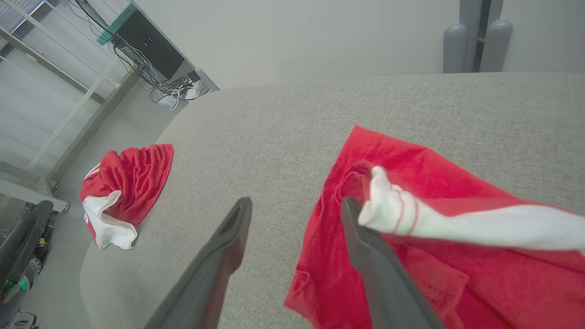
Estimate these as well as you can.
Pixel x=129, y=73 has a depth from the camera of 7.3 ft.
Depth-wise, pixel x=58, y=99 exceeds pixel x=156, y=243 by 5.4 ft.
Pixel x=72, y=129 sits 6.7 ft from the camera.
